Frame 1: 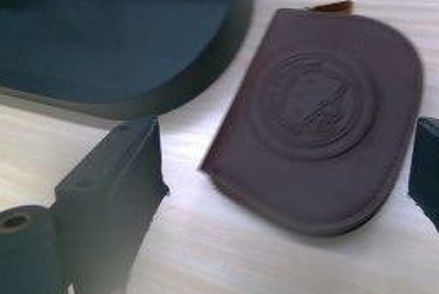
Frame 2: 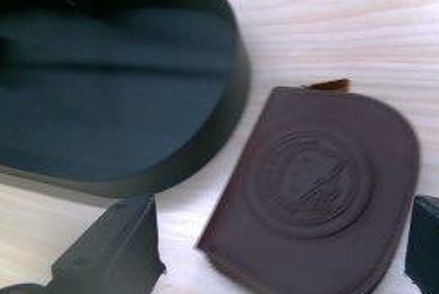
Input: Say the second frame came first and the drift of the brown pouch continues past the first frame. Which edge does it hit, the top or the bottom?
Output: the top
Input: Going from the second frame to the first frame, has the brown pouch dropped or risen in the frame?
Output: risen
